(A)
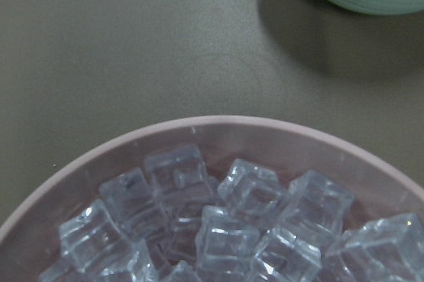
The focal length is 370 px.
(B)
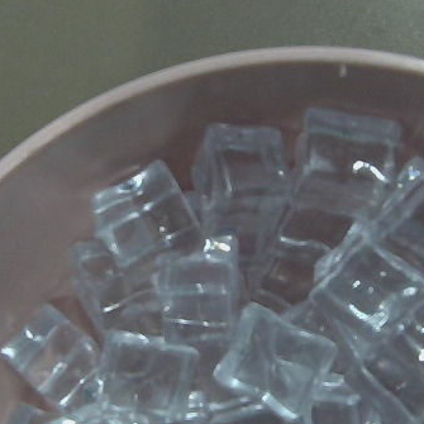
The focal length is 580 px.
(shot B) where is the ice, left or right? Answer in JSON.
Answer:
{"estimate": "left"}
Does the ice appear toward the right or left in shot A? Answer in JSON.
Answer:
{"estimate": "left"}
